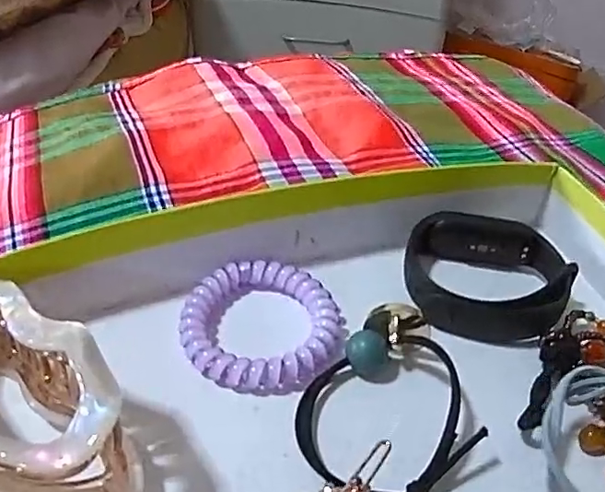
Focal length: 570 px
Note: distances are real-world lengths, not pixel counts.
From pixel [417, 133], how far is pixel [407, 198]?
10.1 cm

Can you tell how far pixel [229, 208] is from the camera?
18.7 cm

Let me know the depth of pixel [445, 419].
16.0 cm

Given pixel [374, 326] and pixel [407, 198], return the one closer to the camera.
pixel [374, 326]

What's the as-the-crow-flies distance from pixel [445, 419] to pixel [33, 434]?
12.3 cm

What is the depth value of pixel [33, 434]?
14.5 cm

the depth at pixel [25, 187]?
23.1 cm

From where this photo was taken, how far away is pixel [417, 133]?
30.0 cm

